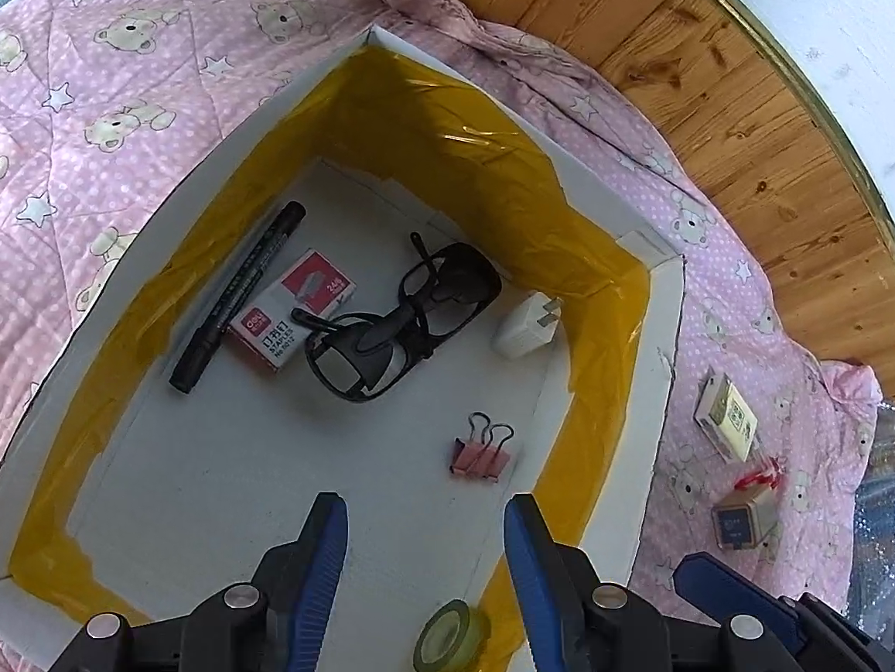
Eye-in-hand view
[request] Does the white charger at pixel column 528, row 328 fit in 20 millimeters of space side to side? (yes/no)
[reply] No
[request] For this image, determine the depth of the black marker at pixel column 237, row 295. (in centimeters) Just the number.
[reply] 24.6
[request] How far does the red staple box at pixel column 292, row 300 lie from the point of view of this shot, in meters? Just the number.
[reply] 0.256
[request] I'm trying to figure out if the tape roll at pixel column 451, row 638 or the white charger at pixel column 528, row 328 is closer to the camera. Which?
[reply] tape roll
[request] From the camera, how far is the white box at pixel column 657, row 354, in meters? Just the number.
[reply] 0.227
